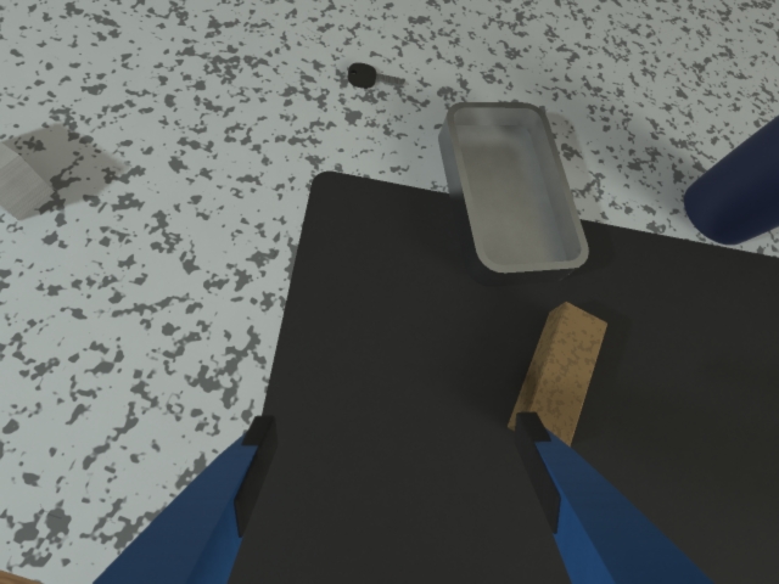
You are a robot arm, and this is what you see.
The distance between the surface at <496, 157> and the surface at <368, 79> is 98 mm.
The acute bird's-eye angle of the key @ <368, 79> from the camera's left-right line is 5°.
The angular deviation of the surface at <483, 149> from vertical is 90°.
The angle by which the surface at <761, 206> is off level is 88°.
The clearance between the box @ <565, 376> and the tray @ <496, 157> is 18 mm.
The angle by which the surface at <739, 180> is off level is 88°.
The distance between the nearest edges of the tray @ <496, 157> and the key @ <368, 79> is 41 mm.
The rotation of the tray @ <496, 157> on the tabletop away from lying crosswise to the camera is 82°.
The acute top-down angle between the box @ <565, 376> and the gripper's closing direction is 63°.
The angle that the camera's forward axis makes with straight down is 23°.
